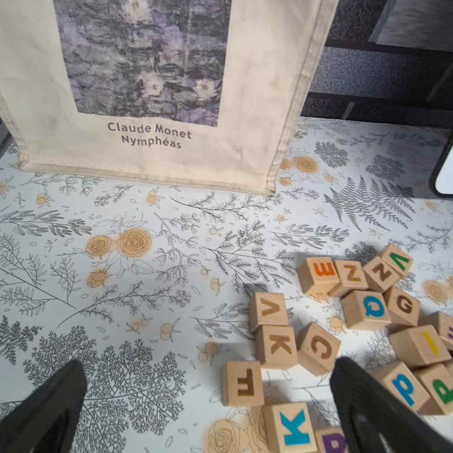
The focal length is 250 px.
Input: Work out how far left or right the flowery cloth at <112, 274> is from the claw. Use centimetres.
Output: left: 10.3 centimetres
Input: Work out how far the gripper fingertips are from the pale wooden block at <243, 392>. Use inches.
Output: 5.4 inches
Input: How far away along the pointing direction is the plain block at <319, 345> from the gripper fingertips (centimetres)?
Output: 9.8 centimetres
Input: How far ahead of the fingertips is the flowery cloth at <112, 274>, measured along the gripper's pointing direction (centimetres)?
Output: 16.7 centimetres
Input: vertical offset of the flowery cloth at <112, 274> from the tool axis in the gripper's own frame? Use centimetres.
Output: down: 8.6 centimetres
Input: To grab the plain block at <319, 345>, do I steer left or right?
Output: right
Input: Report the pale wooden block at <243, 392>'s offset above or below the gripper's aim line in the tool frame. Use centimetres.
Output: down: 11.8 centimetres
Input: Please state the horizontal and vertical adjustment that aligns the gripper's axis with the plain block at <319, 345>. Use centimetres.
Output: right: 10.4 centimetres; down: 10.8 centimetres
